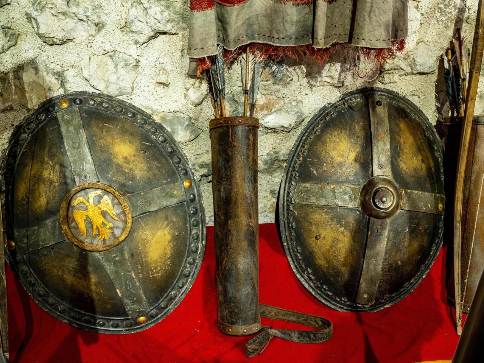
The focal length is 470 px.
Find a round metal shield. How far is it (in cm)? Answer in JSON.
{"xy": [363, 201], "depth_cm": 128.1}
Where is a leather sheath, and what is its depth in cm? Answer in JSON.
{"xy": [244, 240], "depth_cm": 120.1}
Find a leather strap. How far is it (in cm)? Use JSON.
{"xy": [288, 333], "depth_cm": 121.5}
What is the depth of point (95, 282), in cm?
114.5
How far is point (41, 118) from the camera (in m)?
1.136
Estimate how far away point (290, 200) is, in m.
1.295
